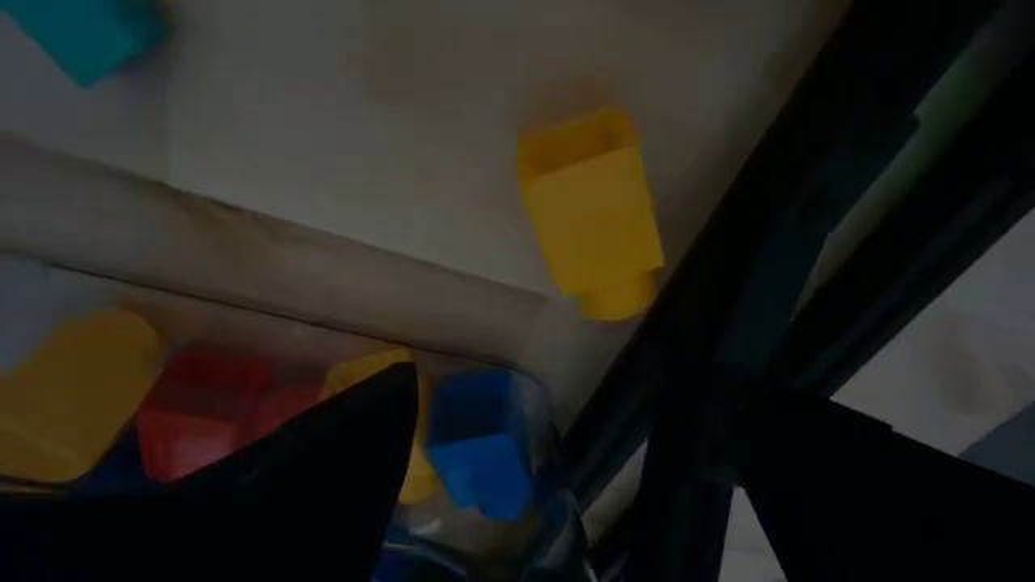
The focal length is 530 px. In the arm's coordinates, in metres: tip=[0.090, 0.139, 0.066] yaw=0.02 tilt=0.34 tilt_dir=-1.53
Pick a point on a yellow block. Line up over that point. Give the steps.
Yellow block: pixel (594, 210)
Going straight down, the gripper lands at: (560, 258)
Error right in the image ≈ 0.008 m
Error up in the image ≈ 0.015 m
Image right, in the arm's axes = (cos(yaw), sin(yaw)) = (cos(0.02), sin(0.02)) = (1.000, 0.020)
Image up, in the arm's axes = (-sin(yaw), cos(yaw)) = (-0.020, 1.000)
Move = error right * image right + error up * image up = 0.008 * (1.000, 0.020) + 0.015 * (-0.020, 1.000) = (0.008, 0.015) m
Goal = tip + move = (0.090, 0.139) + (0.008, 0.015) = (0.098, 0.154) m
Length of the move = sqrt(0.008^2 + 0.015^2) = 0.017 m
Lined up before the move (within 0.02 m)? 0.017 < 0.02, so yes
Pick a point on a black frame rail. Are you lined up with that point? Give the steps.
Black frame rail: pixel (777, 243)
Going straight down, the gripper lands at: (560, 258)
Error right in the image ≈ 0.061 m
Error up in the image ≈ 0.002 m
Image right, in the arm's axes = (cos(yaw), sin(yaw)) = (cos(0.02), sin(0.02)) = (1.000, 0.020)
Image up, in the arm's axes = (-sin(yaw), cos(yaw)) = (-0.020, 1.000)
Move = error right * image right + error up * image up = 0.061 * (1.000, 0.020) + 0.002 * (-0.020, 1.000) = (0.061, 0.003) m
Goal = tip + move = (0.090, 0.139) + (0.061, 0.003) = (0.151, 0.142) m
Length of the move = sqrt(0.061^2 + 0.003^2) = 0.061 m
Lined up (within 0.02 m)? 0.061 >= 0.02, so no
